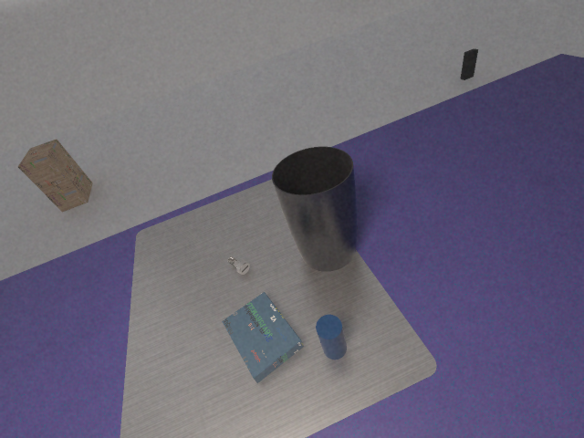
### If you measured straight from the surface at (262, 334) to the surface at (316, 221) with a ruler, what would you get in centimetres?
14.3 cm

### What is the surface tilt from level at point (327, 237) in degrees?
87°

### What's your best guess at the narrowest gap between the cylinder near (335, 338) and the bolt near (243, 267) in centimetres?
15.1 cm

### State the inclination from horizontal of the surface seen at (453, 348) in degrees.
0°

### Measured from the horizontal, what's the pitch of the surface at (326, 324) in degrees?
0°

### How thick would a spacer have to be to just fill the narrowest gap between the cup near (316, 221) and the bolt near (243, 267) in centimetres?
7.4 cm

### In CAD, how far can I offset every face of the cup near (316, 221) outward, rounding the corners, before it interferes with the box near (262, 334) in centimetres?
6.9 cm

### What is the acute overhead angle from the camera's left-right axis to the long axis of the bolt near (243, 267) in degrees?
40°

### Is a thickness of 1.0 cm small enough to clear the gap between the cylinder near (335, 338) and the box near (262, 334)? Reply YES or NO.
YES

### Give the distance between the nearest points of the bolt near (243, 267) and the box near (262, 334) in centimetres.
5.5 cm

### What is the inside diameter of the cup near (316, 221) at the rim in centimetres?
9.0 cm

